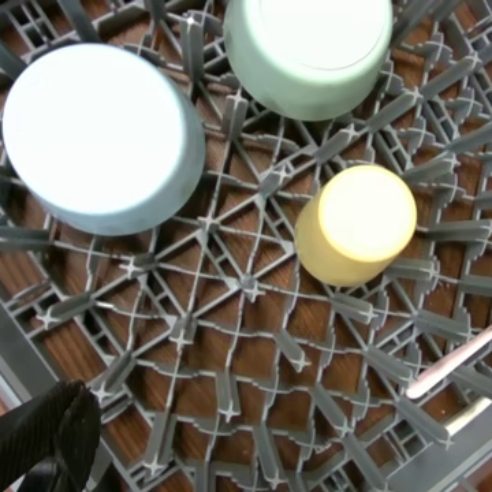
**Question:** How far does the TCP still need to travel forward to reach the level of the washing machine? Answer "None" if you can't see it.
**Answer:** None

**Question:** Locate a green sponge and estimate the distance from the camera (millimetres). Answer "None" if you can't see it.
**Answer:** None

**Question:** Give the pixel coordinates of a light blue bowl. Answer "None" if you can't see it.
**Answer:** column 103, row 137

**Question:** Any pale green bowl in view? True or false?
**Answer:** True

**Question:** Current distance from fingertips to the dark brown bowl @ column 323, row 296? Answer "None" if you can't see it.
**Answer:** None

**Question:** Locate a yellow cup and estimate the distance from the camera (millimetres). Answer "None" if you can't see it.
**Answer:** column 354, row 224, 253mm

